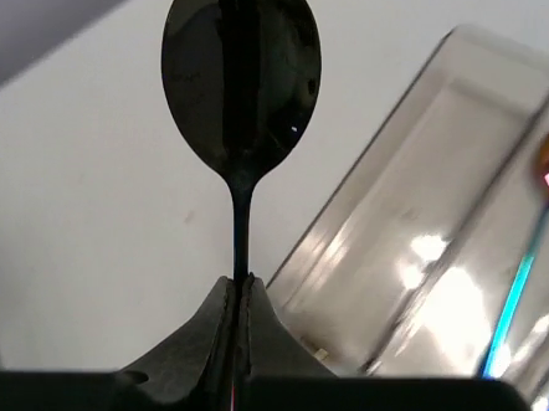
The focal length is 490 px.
(1) Is the spot at (198, 40) more distant from the camera than 220 millimetres? Reply YES or NO.
Solution: NO
(2) Is the spot at (21, 206) more distant from the camera than 360 millimetres? Reply YES or NO.
Solution: YES
(3) Is the spot at (538, 78) more distant from the camera than 200 millimetres? Reply YES or NO.
Solution: YES
(4) Is the spot at (18, 157) more distant from the camera than 200 millimetres? Reply YES or NO.
Solution: YES
(5) Is the spot at (108, 324) more distant from the camera than 300 millimetres? Reply YES or NO.
Solution: YES
(6) Is the spot at (71, 404) more distant from the camera than 60 millimetres? Reply YES or NO.
Solution: NO
(7) Could you work out the distance between the spot at (198, 40) and the spot at (18, 157)? No need to be exact.
Solution: They're about 433 millimetres apart.
